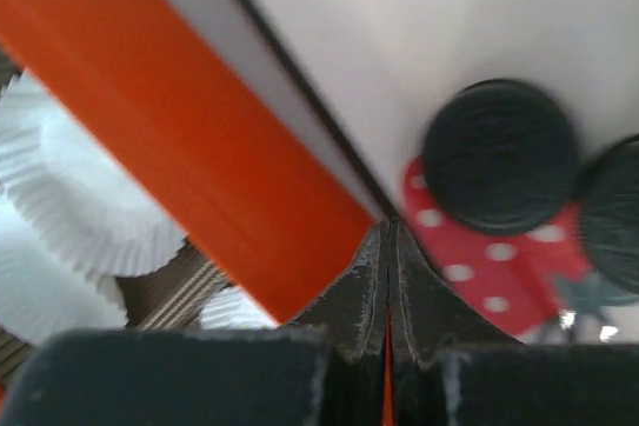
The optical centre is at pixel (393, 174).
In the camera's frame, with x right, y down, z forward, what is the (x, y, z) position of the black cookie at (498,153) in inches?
[1.2, -0.2, 5.6]
